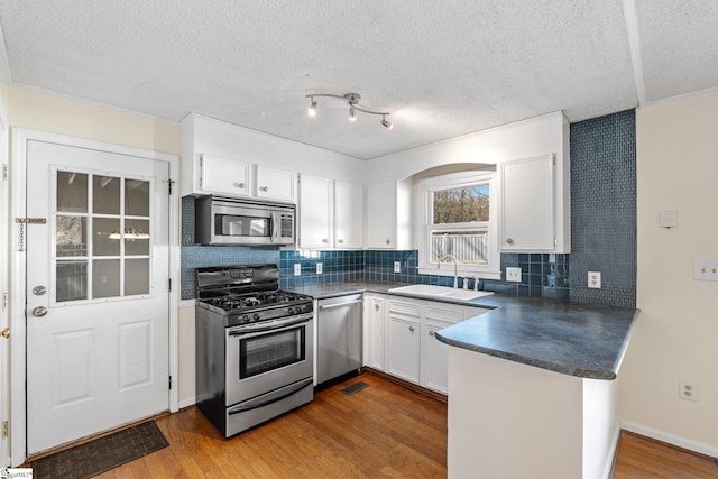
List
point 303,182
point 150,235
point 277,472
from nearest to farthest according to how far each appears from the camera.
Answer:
point 277,472 < point 150,235 < point 303,182

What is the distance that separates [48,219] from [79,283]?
47cm

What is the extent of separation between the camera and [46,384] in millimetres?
2199

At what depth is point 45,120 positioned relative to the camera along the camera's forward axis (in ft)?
7.25

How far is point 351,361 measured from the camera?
334 centimetres

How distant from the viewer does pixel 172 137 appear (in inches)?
108

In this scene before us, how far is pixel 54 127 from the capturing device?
7.34 feet

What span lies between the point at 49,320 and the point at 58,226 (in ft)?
2.07

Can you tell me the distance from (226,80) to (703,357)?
3.52 m

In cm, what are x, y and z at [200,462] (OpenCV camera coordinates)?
(-100, 141, 212)

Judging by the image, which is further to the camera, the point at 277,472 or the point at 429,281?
the point at 429,281

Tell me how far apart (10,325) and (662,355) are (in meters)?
4.29

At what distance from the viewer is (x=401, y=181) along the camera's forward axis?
366 cm

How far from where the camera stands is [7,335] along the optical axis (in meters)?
1.88

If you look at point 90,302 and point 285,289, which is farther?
point 285,289

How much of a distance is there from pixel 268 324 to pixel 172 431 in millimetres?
1009

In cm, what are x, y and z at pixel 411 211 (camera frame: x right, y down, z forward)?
(60, -32, 383)

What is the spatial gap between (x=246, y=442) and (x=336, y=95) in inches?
96.7

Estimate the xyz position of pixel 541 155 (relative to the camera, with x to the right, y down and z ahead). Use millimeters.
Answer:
(1415, -653, 2594)

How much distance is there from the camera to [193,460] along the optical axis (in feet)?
7.00

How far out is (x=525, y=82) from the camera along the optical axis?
205cm

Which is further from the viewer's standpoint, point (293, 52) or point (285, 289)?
point (285, 289)

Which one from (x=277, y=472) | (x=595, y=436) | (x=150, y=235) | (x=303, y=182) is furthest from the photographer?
(x=303, y=182)
